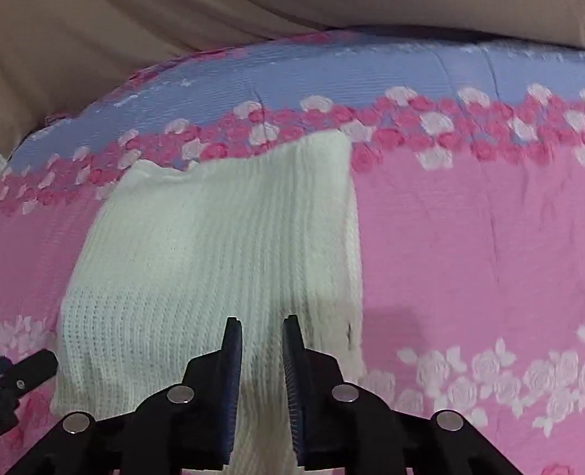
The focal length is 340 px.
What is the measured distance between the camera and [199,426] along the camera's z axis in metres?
0.070

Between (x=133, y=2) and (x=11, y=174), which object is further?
(x=11, y=174)

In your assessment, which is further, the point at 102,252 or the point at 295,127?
the point at 295,127

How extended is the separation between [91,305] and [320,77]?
15.36 inches

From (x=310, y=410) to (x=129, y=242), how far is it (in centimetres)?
21.8

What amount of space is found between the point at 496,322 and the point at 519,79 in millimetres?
337

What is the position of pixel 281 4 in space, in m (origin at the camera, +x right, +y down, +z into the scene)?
(-0.010, -0.385, 0.467)

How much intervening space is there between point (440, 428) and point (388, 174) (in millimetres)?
271

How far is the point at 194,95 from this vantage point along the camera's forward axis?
0.482 meters

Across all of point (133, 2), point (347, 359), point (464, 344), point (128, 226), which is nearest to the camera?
point (347, 359)

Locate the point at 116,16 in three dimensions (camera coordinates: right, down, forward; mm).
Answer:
(-323, -428, 484)

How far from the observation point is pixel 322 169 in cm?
22.7

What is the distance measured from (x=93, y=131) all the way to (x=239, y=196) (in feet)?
1.455

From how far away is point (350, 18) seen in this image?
0.473m

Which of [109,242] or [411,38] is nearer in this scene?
[109,242]

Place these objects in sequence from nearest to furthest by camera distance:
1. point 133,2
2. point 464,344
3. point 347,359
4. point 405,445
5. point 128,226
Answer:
point 405,445 < point 347,359 < point 464,344 < point 128,226 < point 133,2

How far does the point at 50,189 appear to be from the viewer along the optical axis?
17.88 inches

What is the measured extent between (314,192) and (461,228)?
13.9 cm

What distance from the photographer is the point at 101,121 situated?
0.532 m

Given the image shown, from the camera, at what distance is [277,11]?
1.592 ft

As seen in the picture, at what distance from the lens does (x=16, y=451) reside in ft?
0.698

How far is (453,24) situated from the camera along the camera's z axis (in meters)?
0.417

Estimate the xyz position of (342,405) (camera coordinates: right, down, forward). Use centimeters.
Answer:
(1.3, 4.1, 7.5)
